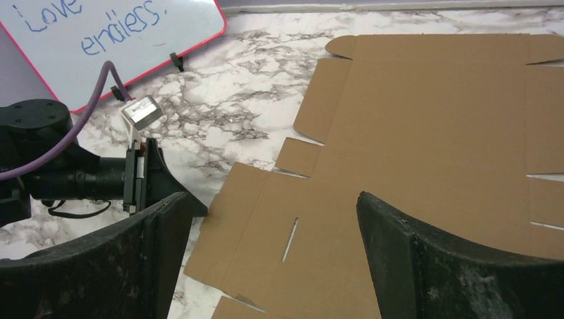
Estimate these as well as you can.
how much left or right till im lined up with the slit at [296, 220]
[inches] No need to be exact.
1 inch to the right, roughly.
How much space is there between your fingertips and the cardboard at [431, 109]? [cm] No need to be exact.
approx 36 centimetres
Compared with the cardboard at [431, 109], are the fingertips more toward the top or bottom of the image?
The fingertips are closer to the bottom edge than the cardboard at [431, 109].
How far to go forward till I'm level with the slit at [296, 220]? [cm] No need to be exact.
11 centimetres more.
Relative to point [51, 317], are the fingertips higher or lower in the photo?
The fingertips are higher in the photo.
